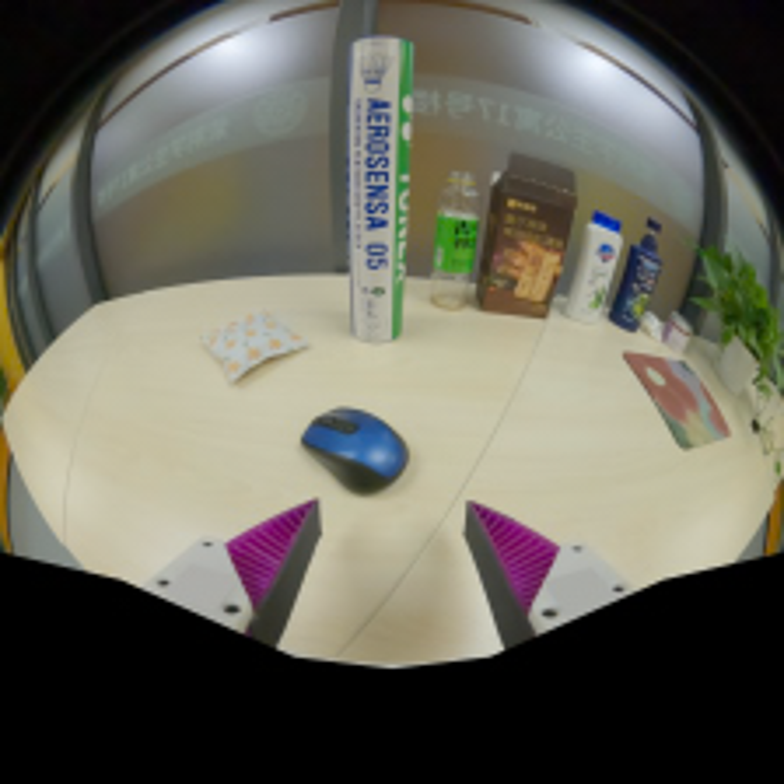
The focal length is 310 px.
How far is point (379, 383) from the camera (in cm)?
32.7
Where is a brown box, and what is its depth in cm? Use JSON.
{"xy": [530, 239], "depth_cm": 36.2}
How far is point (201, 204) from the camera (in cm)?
51.1
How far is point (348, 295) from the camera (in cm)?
48.0
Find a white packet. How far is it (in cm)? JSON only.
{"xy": [250, 344], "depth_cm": 33.0}
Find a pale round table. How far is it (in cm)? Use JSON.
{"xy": [141, 404], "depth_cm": 28.8}
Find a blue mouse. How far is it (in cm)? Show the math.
Position in the image: (351, 446)
Endpoints: (334, 472), (381, 420)
Size in the image = sqrt((381 - 334)^2 + (472 - 420)^2) = 70 px
Real size: about 5.4 cm
Depth = focal length * real size / size in the image = 310 * 5.4 / 70 = 23.9 cm
